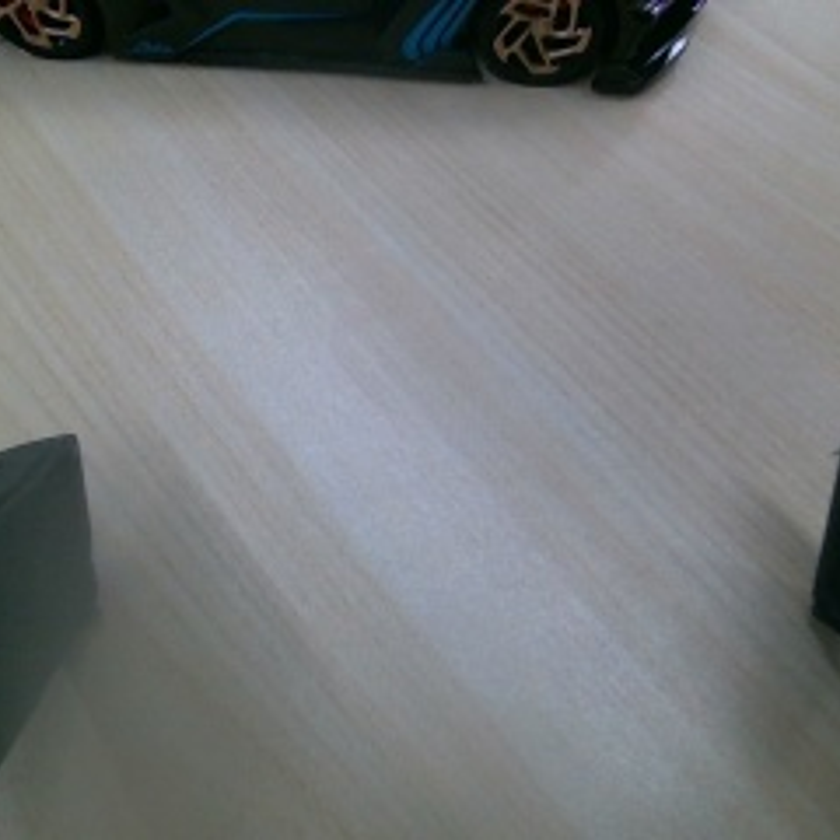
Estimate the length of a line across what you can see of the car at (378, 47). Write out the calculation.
Physical size ≈ 12.4 cm
Endpoints: (19, 47), (684, 47)
Size in pixels = 684 - 19 = 665 px
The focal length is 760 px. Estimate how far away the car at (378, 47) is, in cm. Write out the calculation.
Distance from the camera = focal length × physical size / size in pixels = 760 × 12.4 / 665 = 14.2 cm
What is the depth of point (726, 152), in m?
0.13
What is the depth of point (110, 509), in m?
0.10
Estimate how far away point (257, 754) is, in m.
0.09
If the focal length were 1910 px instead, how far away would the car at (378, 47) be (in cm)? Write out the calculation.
Distance from the camera = focal length × physical size / size in pixels = 1910 × 12.4 / 665 = 35.6 cm
